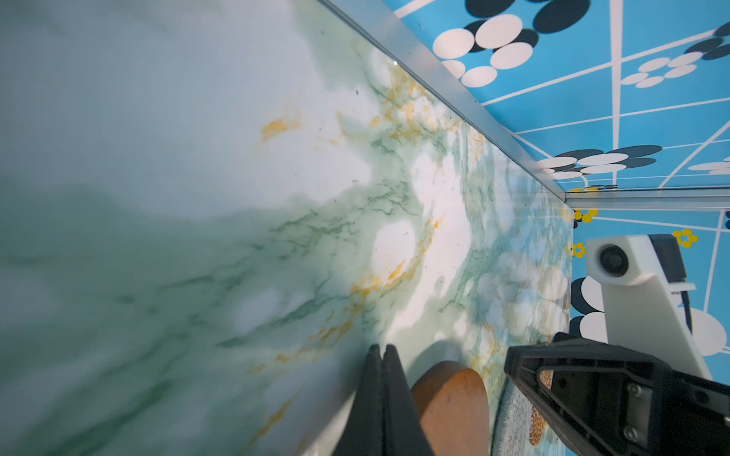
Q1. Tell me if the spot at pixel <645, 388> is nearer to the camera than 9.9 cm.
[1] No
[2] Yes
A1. 1

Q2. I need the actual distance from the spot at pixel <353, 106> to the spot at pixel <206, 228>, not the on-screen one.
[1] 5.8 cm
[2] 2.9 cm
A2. 1

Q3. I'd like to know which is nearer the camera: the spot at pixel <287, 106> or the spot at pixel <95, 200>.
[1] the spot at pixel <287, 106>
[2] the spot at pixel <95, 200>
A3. 2

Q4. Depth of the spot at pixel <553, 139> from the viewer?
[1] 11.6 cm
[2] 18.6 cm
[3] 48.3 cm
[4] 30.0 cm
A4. 4

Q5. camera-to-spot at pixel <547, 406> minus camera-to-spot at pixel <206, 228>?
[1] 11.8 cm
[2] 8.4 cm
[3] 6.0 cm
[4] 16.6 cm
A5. 2

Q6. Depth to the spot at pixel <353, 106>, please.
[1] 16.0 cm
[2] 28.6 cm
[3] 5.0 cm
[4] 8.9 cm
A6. 4

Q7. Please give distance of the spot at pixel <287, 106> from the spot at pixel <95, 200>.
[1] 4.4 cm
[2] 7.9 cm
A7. 1

